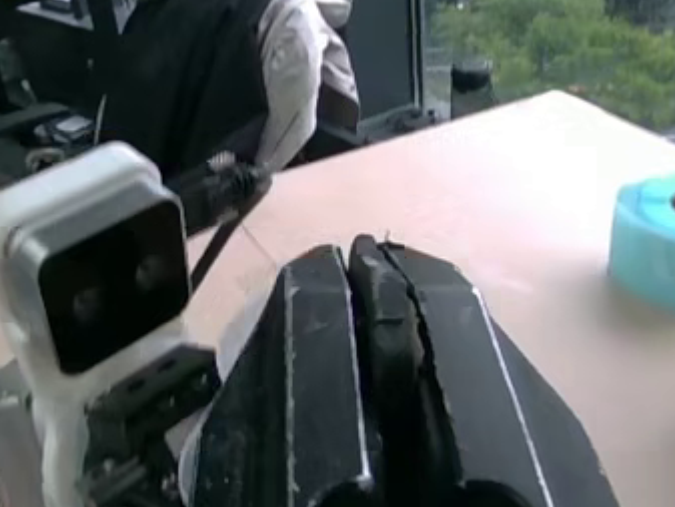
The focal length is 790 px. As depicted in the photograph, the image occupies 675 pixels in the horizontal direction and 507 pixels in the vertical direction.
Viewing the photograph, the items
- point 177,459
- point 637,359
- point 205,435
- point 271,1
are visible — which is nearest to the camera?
point 205,435

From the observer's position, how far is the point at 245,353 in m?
0.076

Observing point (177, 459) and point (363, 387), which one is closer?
point (363, 387)

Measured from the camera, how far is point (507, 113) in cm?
78.7

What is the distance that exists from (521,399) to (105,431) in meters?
0.152

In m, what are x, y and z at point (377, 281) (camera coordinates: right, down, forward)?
(0.004, 0.003, 0.081)

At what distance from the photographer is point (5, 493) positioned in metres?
0.253

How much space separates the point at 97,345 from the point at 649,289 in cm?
40.3

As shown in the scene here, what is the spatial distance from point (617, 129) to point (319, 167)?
26.7cm

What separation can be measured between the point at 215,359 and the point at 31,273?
0.058 m

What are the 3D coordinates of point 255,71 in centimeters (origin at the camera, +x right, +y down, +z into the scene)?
(-11.0, -24.4, 105.5)

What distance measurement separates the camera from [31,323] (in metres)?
0.187

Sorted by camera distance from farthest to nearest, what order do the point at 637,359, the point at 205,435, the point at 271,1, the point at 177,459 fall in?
the point at 271,1, the point at 637,359, the point at 177,459, the point at 205,435

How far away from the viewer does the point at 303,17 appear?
102.5 centimetres

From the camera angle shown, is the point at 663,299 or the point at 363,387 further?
the point at 663,299

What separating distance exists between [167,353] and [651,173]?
0.537 metres

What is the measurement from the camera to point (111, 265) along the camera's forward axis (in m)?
0.189

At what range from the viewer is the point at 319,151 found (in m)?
1.159

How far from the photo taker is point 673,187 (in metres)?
0.521

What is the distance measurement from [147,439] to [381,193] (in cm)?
49.6

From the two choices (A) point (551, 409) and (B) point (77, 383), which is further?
(B) point (77, 383)

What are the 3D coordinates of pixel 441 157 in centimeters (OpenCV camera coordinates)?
(9.2, -8.6, 72.1)

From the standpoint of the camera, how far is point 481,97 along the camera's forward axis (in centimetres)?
130.5
